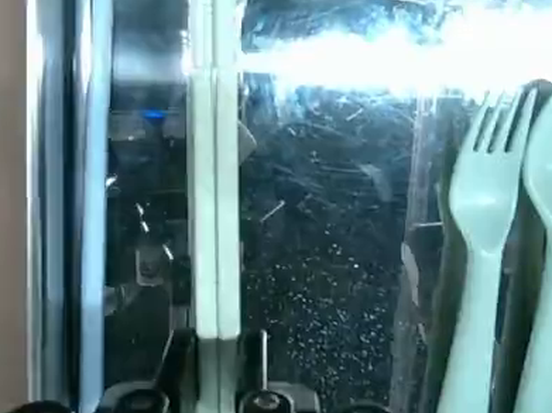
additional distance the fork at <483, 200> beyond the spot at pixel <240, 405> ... 8.0 cm
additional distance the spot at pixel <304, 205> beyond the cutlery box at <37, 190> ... 3.6 cm
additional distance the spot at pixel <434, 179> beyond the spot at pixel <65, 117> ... 3.0 cm
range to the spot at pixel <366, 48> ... 18.4 cm
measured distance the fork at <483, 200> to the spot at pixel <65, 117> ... 14.3 cm
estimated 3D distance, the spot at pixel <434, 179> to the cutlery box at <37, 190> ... 13.2 cm
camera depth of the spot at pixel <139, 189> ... 17.9 cm
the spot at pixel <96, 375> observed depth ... 18.4 cm
